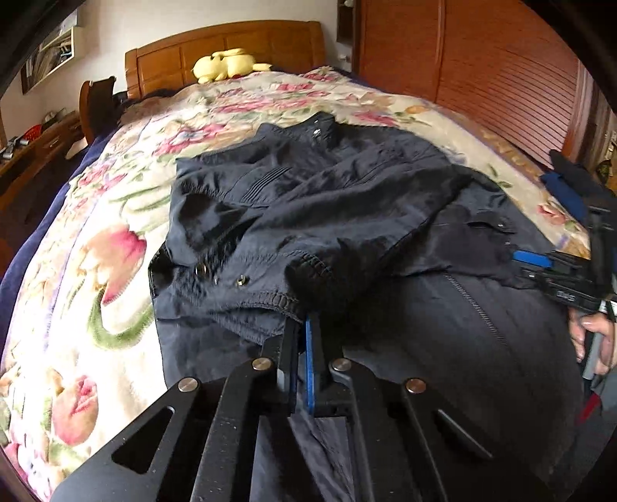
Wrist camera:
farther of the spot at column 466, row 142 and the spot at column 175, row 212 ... the spot at column 466, row 142
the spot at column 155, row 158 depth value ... 439 mm
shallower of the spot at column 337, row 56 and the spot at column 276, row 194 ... the spot at column 276, row 194
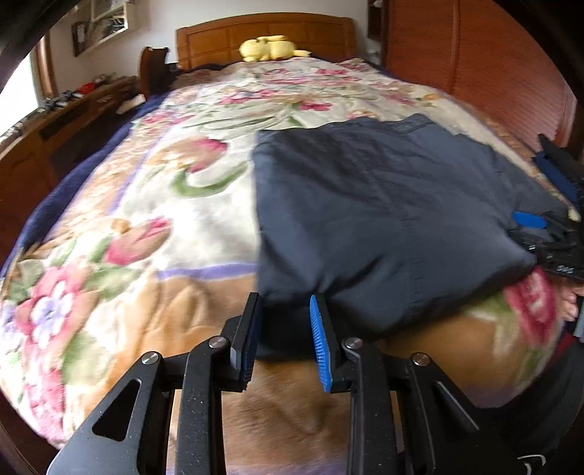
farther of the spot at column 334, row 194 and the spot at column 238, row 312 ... the spot at column 334, row 194
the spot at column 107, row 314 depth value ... 132 mm
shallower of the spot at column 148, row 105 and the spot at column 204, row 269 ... the spot at column 204, row 269
